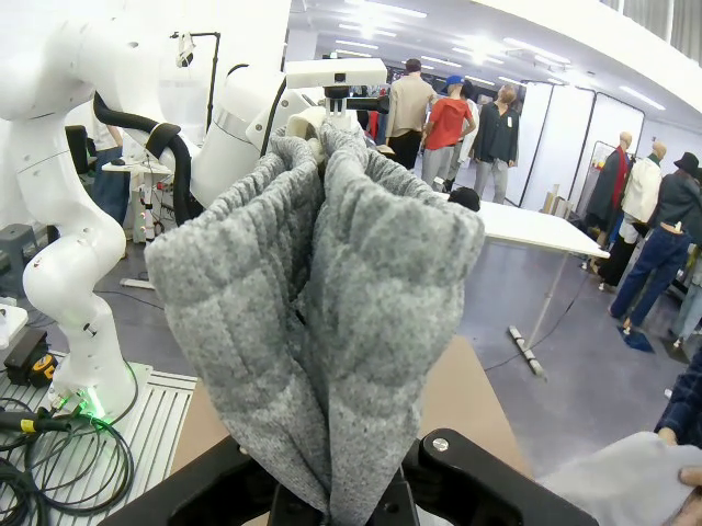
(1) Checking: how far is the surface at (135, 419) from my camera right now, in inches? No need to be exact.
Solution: I'd say 28 inches.
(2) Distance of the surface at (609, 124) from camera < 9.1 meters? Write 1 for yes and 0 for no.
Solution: 1
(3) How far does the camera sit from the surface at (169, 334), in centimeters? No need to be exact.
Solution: Looks like 211 centimeters.
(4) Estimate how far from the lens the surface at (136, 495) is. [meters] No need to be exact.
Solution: That's 0.56 meters.
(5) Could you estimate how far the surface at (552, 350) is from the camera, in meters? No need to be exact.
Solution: Around 2.48 meters.
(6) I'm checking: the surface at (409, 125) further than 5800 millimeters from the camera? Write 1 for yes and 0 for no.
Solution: 0
